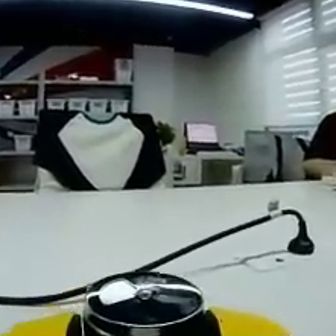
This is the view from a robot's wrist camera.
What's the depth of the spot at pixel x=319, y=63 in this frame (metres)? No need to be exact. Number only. 3.0
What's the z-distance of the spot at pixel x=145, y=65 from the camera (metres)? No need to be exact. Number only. 5.0
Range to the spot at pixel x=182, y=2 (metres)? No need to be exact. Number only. 3.5
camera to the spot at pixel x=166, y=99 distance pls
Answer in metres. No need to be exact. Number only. 5.1
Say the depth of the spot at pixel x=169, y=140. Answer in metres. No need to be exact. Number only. 3.2
